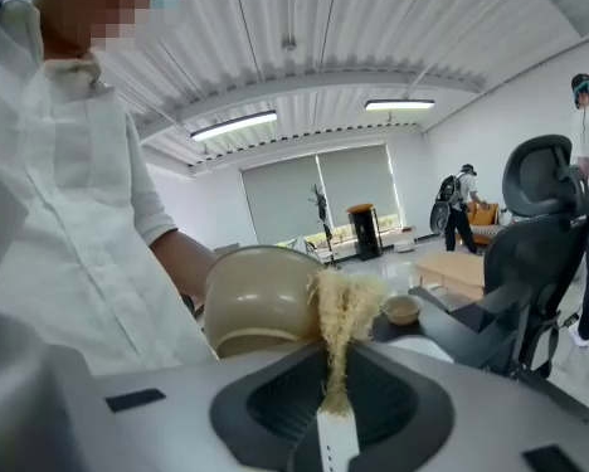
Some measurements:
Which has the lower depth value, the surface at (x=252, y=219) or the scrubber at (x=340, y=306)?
scrubber at (x=340, y=306)
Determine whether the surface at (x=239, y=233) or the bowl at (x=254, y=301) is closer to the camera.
bowl at (x=254, y=301)
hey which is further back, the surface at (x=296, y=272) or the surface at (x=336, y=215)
surface at (x=336, y=215)
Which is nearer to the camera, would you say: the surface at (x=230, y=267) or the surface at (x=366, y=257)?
surface at (x=230, y=267)
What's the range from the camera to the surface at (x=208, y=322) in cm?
11.0
